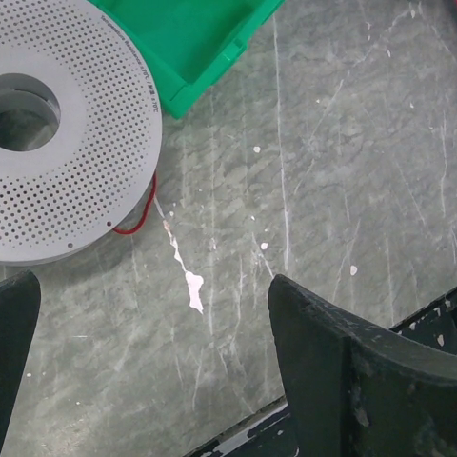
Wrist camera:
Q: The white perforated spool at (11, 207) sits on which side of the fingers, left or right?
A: left
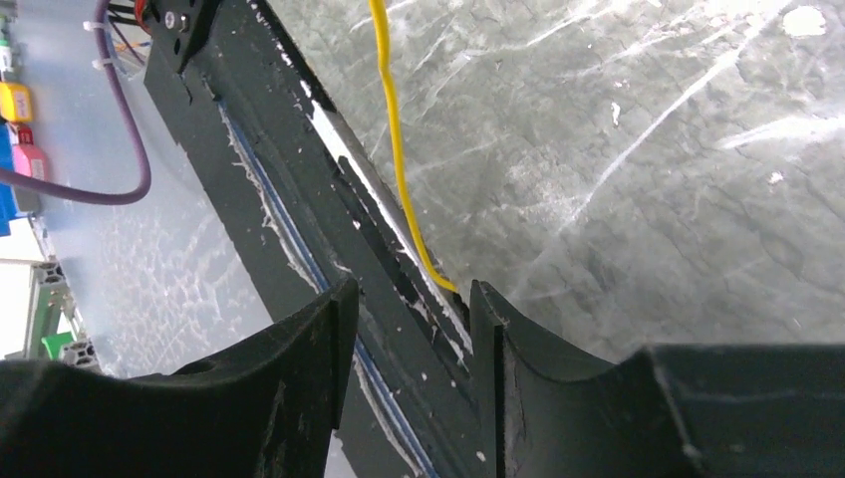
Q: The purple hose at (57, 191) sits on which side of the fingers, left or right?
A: left
